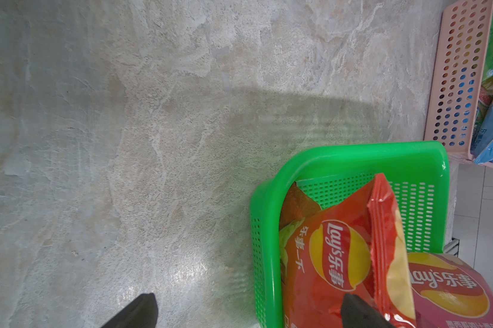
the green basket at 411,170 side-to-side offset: 29.0 cm to the right
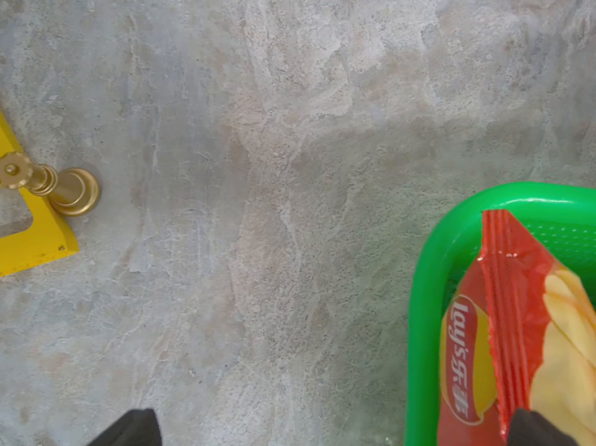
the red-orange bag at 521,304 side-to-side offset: 5.9 cm to the right
